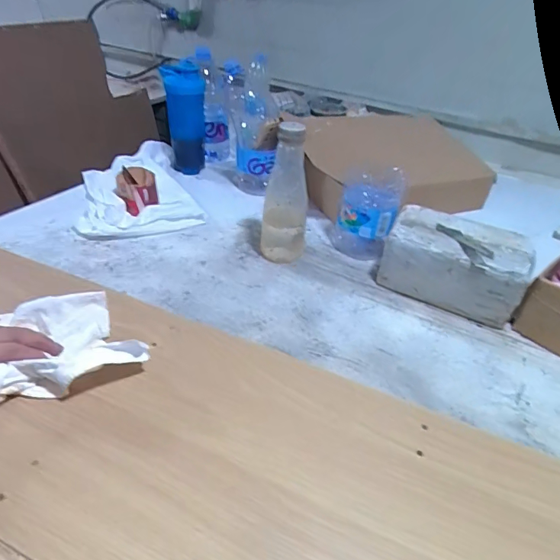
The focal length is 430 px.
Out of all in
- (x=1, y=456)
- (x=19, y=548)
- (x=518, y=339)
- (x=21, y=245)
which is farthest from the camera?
(x=21, y=245)

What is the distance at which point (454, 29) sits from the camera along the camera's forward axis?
1.340m

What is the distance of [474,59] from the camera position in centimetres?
144.4

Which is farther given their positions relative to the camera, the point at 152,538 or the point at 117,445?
the point at 117,445

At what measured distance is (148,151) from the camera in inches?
40.09

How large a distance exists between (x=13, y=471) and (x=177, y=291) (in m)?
0.337

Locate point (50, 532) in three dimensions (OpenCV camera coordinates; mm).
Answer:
(-173, 190, 325)

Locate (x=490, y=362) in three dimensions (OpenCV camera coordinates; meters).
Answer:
(0.290, 0.113, 0.593)

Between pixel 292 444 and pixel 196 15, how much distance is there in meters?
1.495

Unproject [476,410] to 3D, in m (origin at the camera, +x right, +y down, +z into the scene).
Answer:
(0.240, 0.160, 0.527)

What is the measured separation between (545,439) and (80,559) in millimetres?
493

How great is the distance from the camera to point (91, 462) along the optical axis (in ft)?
1.215

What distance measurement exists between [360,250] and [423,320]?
17.9 centimetres

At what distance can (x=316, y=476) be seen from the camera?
0.377 m

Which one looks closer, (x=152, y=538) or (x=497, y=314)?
(x=152, y=538)

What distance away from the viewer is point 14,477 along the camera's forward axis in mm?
354

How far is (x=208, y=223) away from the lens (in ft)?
2.768

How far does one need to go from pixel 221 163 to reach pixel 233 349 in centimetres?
70.2

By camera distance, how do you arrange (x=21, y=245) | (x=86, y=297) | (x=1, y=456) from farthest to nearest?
1. (x=21, y=245)
2. (x=86, y=297)
3. (x=1, y=456)

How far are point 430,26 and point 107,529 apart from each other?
4.958ft

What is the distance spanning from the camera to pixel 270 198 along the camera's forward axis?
27.00 inches

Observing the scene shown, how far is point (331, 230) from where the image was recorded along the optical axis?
84.0cm

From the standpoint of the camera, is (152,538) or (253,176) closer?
(152,538)
